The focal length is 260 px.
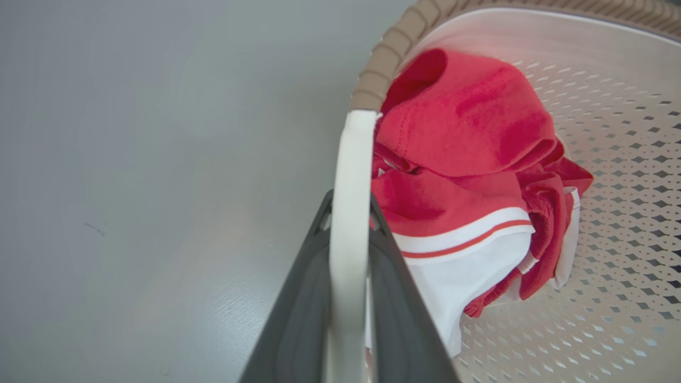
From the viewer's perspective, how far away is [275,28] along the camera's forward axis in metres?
0.219

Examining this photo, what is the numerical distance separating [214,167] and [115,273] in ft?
0.376

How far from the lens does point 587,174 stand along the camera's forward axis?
0.747 ft

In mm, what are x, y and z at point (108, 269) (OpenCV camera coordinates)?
(-184, 69, 198)

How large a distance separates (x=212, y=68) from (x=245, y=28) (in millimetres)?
43

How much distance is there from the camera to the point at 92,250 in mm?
196

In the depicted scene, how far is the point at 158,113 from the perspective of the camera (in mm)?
207

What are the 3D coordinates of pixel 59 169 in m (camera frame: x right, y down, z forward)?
(-0.220, -0.010, 0.192)

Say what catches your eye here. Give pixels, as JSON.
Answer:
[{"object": "white handle bar", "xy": [349, 160]}]

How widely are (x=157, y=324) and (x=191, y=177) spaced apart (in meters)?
0.124

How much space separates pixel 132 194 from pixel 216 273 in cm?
9.2

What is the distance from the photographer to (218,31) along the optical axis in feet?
0.698

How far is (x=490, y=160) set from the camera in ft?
0.431

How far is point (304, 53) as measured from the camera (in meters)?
0.224

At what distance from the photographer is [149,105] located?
0.673 feet
